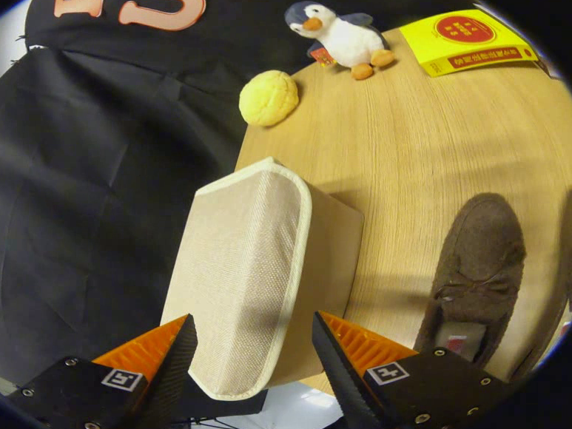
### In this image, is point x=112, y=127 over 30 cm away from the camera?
yep

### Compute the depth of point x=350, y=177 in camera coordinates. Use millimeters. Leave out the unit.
378

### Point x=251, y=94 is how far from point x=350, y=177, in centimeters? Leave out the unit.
33.9

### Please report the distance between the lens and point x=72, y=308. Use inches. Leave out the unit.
21.3

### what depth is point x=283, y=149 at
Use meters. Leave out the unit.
0.547

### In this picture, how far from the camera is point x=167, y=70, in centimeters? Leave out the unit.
81.2

